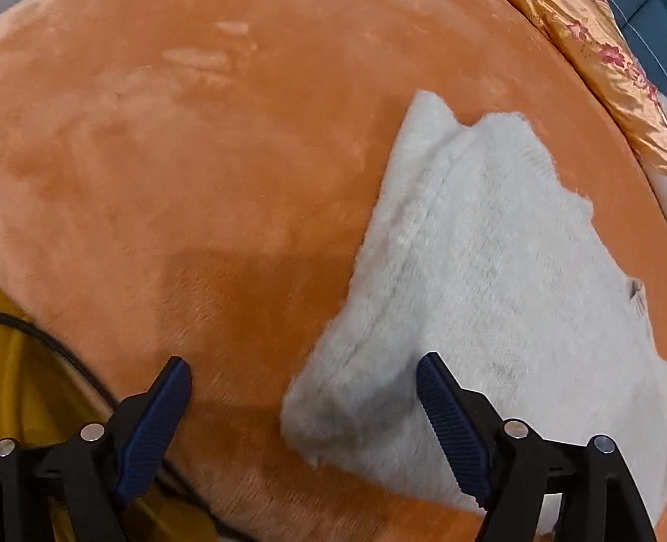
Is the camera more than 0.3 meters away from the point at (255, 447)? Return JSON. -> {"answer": false}
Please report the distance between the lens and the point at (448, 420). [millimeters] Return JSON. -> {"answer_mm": 90}
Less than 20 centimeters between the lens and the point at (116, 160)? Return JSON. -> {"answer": true}
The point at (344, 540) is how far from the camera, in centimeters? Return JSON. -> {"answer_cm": 12}
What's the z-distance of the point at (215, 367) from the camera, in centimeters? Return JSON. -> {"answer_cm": 12}
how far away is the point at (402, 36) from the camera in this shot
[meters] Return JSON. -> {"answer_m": 0.25}
